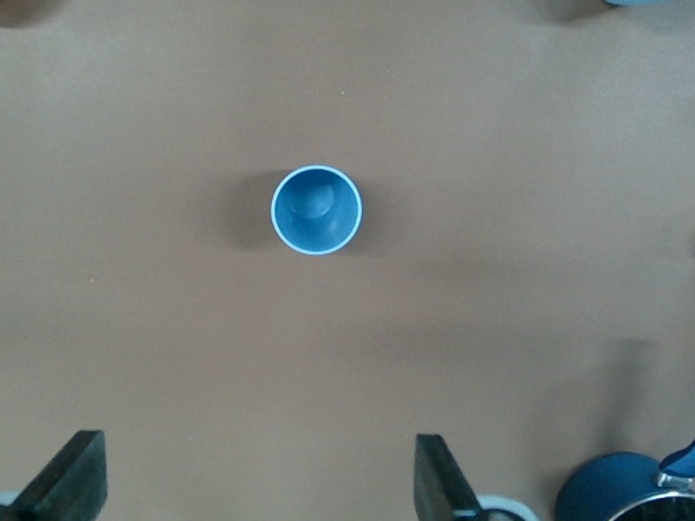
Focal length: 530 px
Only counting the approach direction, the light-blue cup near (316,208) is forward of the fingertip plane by 40.7 cm.
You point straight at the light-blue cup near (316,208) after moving 3.2 cm to the right and 6.2 cm up.
